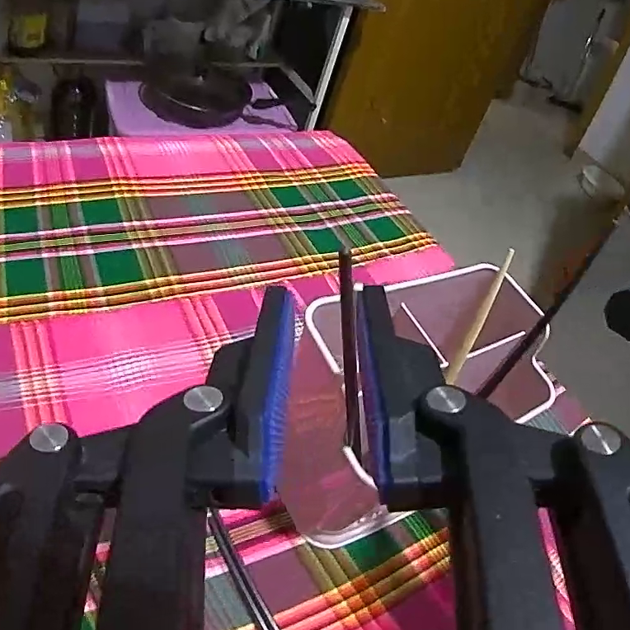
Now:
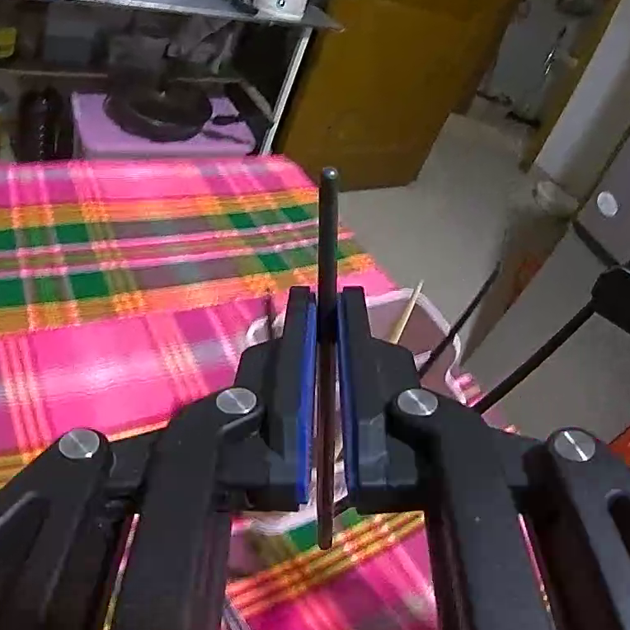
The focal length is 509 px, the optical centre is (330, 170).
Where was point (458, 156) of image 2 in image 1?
[502, 141]
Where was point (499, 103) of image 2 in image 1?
[540, 87]
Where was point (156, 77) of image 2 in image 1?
[192, 63]
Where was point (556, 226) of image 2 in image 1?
[606, 210]
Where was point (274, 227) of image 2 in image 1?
[324, 203]
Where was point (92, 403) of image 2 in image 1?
[117, 396]
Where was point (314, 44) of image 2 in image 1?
[355, 25]
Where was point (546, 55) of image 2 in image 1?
[585, 39]
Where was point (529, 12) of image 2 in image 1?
out of view
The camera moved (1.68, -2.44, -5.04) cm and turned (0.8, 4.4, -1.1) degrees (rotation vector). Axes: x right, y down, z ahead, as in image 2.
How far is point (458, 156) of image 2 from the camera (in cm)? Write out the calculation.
Same point in image 1: (502, 141)
Lens distortion: too large to triangulate
Depth ≈ 289.0 cm
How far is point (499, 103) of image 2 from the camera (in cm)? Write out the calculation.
Same point in image 1: (540, 87)
Lens distortion: too large to triangulate
Depth ≈ 375.1 cm
